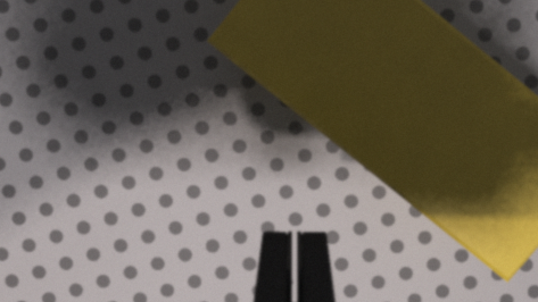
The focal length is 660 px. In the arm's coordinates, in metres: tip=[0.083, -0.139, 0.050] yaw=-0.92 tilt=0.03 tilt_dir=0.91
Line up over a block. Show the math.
Block: pixel (410, 97)
Going straight down, the gripper lands at: (296, 195)
Error right in the image ≈ 0.027 m
Error up in the image ≈ 0.036 m
Image right, in the arm's axes = (cos(yaw), sin(yaw)) = (cos(-0.92), sin(-0.92)) = (0.606, -0.796)
Image up, in the arm's axes = (-sin(yaw), cos(yaw)) = (0.796, 0.606)
Move = error right × image right + error up × image up = 0.027 × (0.606, -0.796) + 0.036 × (0.796, 0.606) = (0.045, 0.000) m
New position = tip + move = (0.083, -0.139) + (0.045, 0.000) = (0.128, -0.139) m
Distance to move = √(0.045² + 0.000²) = 0.045 m
Lined up before the move (within 0.02 m)? 0.045 ≥ 0.02, so no
